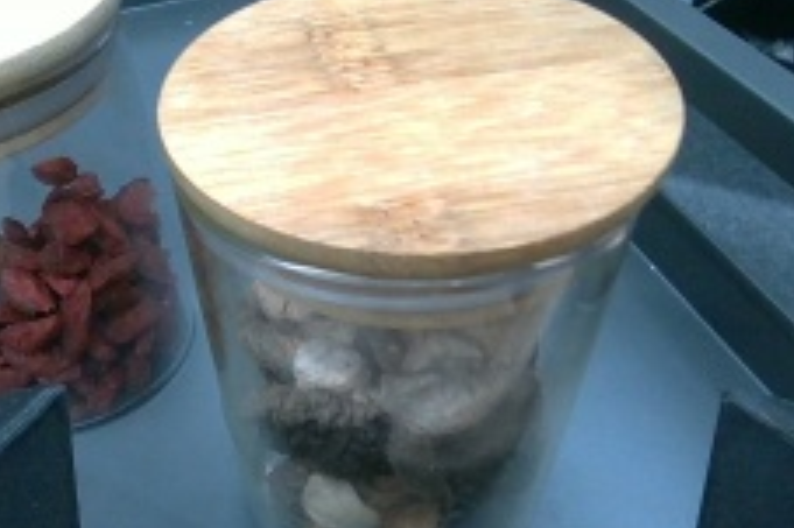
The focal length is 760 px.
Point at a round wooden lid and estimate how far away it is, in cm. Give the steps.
Position in the image: (421, 120)
Edge pixels: (162, 124), (680, 124)
Size in pixels = 680 - 162 = 518 px
Real size: about 6.4 cm
Depth = focal length * real size / size in pixels = 760 * 6.4 / 518 = 9.4 cm
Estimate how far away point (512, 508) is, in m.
0.136
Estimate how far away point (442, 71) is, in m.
0.102
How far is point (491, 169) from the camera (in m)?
0.088
